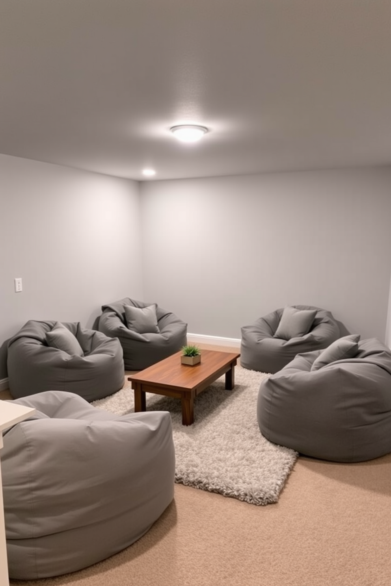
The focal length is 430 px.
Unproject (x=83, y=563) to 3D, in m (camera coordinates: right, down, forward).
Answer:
(-0.52, 1.26, 2.01)

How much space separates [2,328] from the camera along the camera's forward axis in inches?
170

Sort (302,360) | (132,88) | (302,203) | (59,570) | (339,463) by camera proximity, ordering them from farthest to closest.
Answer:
1. (302,203)
2. (302,360)
3. (339,463)
4. (132,88)
5. (59,570)

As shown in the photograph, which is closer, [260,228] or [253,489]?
[253,489]

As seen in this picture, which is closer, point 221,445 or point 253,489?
point 253,489

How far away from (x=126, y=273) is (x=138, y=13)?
4.83 meters

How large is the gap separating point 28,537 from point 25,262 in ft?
10.4

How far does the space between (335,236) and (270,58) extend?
12.1ft

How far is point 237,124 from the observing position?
10.1 ft

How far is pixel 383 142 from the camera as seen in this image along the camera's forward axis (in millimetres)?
3717

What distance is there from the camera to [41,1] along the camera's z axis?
1492 mm

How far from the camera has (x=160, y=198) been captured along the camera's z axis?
6.34m

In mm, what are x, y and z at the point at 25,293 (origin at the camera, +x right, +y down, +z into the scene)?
(-1795, 6, 4578)

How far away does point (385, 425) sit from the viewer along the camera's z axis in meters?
2.97

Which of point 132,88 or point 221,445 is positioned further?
point 221,445

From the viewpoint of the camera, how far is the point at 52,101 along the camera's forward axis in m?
2.58

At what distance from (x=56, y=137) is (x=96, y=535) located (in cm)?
288

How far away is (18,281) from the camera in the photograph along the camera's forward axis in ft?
14.7

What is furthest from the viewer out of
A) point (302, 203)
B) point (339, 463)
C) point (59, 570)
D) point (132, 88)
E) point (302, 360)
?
point (302, 203)

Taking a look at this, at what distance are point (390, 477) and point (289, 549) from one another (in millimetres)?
992

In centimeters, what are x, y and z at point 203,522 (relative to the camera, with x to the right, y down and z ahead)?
(4, 125, 236)

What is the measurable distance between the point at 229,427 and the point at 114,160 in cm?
294

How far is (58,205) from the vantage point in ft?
16.3
